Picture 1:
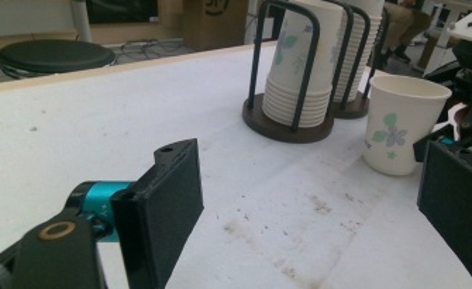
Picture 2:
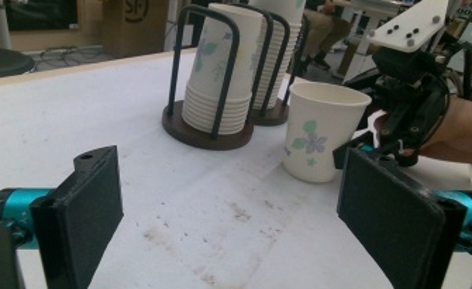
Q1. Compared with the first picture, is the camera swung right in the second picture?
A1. yes

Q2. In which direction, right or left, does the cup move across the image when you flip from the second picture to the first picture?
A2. right

